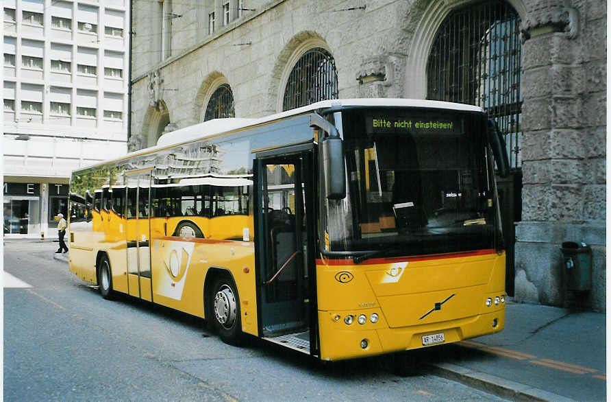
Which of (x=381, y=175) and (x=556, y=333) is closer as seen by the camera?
(x=381, y=175)

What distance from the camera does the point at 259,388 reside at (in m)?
6.11

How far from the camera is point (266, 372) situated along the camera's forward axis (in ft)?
22.1

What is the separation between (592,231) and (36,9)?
4611 cm

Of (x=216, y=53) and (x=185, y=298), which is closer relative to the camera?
(x=185, y=298)

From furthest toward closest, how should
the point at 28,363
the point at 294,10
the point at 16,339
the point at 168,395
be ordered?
the point at 294,10 > the point at 16,339 > the point at 28,363 > the point at 168,395

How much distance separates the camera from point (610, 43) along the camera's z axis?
363 inches

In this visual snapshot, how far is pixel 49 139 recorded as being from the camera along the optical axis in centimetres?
4659

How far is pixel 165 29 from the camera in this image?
26.7m

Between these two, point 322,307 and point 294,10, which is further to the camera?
point 294,10

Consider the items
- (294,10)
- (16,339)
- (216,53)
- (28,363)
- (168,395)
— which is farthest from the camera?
(216,53)

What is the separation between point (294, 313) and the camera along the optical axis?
7.43 metres

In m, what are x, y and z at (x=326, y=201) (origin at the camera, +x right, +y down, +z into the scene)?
(0.20, 0.00, 6.21)

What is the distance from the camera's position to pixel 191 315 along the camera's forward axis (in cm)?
1073

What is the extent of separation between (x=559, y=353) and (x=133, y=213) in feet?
22.9

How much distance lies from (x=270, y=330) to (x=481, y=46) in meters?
7.33

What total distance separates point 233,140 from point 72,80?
44.3 m

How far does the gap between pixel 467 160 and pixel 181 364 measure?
373 centimetres

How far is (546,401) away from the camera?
5.44m

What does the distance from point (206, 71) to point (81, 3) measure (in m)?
31.8

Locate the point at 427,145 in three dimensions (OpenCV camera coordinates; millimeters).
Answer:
(1223, -558, 6527)

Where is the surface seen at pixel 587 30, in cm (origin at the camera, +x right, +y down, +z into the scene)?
(425, -256, 983)

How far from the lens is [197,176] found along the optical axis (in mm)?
8922
